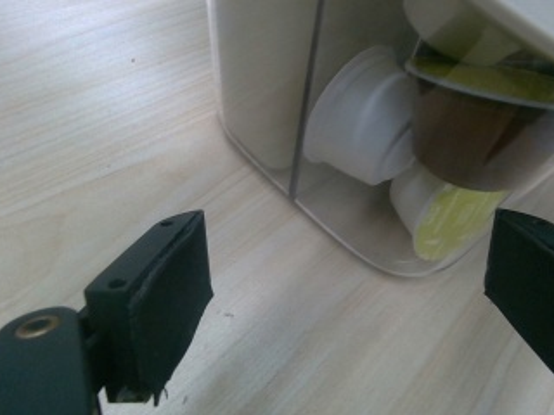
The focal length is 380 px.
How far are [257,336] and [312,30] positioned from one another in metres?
0.11

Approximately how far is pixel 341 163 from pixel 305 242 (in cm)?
4.4

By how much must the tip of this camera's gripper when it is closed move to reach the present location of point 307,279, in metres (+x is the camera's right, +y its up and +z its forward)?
(-0.007, -0.023, 0.047)

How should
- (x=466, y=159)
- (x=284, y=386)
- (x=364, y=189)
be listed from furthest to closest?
(x=364, y=189), (x=284, y=386), (x=466, y=159)

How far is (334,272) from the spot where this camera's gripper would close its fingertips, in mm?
55

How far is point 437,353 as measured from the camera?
0.15 m

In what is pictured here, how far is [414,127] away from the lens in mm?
120

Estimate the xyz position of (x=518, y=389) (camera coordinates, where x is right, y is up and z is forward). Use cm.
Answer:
(9.6, -7.3, 14.0)

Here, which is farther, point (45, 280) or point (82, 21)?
point (82, 21)

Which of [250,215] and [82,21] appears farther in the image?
[82,21]

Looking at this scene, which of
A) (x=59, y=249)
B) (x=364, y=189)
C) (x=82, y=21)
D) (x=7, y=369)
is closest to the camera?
(x=7, y=369)

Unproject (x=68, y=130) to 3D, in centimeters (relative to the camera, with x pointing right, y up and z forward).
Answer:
(-10.2, 3.8, 19.5)

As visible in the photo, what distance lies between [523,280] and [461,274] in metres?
0.10

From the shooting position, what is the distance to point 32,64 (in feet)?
0.72

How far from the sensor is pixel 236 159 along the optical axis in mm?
193

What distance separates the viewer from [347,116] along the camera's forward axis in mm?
130

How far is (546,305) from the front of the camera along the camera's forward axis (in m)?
0.07

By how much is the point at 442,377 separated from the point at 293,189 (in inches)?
3.87

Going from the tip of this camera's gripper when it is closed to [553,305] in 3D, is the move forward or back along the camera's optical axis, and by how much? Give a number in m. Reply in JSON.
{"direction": "back", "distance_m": 0.045}

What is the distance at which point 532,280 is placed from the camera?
7.3cm

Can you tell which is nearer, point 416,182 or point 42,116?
point 416,182

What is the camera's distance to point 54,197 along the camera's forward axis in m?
0.17

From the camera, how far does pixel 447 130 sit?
0.10 meters

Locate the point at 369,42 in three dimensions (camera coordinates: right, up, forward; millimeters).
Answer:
(31, 55, 121)

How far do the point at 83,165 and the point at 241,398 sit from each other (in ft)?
0.41

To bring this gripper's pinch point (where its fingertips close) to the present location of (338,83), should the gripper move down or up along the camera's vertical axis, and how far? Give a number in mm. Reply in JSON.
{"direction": "up", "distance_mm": 50}

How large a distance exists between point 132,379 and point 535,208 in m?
0.21
